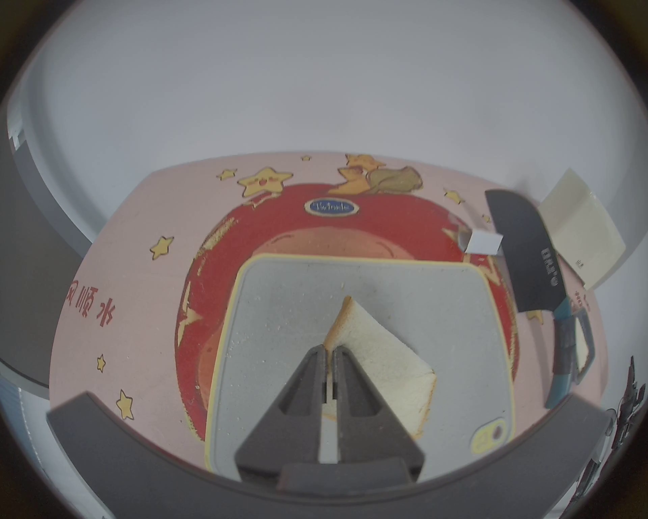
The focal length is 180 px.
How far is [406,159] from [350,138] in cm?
13.7

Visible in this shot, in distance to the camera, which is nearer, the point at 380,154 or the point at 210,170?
the point at 210,170

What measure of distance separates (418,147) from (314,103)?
9.52 inches

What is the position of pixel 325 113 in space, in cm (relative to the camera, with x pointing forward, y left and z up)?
(28.8, -0.5, 28.4)

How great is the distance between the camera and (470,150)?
0.32 metres

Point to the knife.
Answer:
(536, 265)

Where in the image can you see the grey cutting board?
(297, 303)

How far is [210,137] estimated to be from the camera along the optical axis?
29.3 cm

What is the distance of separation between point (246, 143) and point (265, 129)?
0.05 metres

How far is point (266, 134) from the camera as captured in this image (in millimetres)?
306

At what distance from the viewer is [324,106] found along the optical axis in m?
0.28

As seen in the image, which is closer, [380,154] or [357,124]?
[357,124]

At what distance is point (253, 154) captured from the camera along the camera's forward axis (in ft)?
1.04

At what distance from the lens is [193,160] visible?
0.31 meters

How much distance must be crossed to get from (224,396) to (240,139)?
434 millimetres

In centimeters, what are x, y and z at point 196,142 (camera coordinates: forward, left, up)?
(29.4, 27.9, 25.6)

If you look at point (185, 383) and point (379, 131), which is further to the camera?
point (379, 131)

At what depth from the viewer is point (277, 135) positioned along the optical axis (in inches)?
12.20

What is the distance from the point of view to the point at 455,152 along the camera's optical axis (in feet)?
1.08
